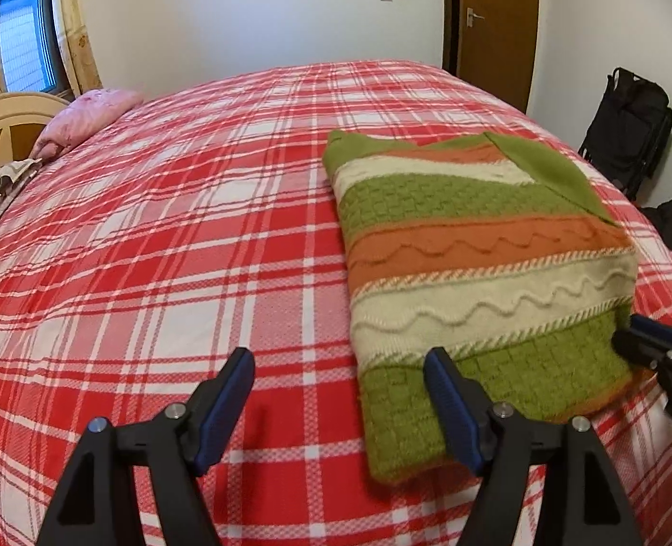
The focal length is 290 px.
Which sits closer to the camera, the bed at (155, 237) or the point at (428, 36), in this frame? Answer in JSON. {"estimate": "bed at (155, 237)"}
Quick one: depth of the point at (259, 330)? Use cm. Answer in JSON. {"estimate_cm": 17}
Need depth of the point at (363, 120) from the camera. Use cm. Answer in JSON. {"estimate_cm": 39}
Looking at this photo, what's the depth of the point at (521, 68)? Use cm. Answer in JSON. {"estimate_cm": 158}
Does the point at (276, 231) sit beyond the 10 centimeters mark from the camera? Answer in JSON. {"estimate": true}
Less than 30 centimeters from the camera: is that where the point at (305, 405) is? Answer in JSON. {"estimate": true}
